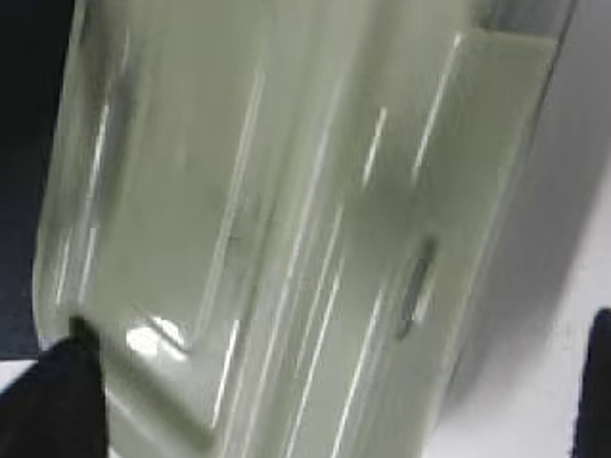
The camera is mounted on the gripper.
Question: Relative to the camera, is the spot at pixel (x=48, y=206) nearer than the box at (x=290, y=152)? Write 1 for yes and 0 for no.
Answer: 0

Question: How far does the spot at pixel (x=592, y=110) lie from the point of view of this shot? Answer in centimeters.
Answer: Maybe 18.2 centimeters.

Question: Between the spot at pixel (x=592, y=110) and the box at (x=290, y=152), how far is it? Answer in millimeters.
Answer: 66 millimeters or so.

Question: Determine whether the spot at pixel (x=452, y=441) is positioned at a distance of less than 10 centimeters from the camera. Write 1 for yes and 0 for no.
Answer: 0

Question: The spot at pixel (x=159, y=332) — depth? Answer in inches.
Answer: Its depth is about 7.3 inches.

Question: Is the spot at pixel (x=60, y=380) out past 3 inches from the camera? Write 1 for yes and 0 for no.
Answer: 1

